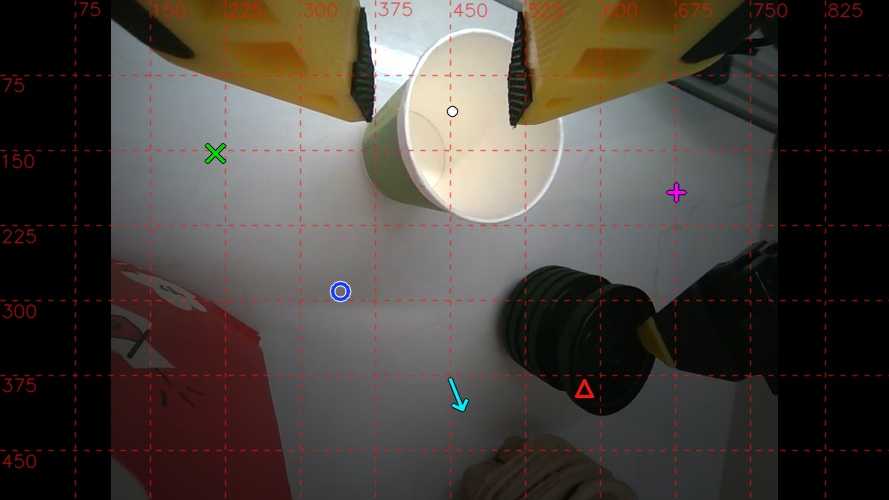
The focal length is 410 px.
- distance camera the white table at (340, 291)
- ~273 millimetres
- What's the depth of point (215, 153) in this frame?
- ~232 millimetres
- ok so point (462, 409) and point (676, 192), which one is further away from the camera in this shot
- Point (676, 192)
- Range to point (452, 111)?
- ~260 millimetres
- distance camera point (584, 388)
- ~292 millimetres
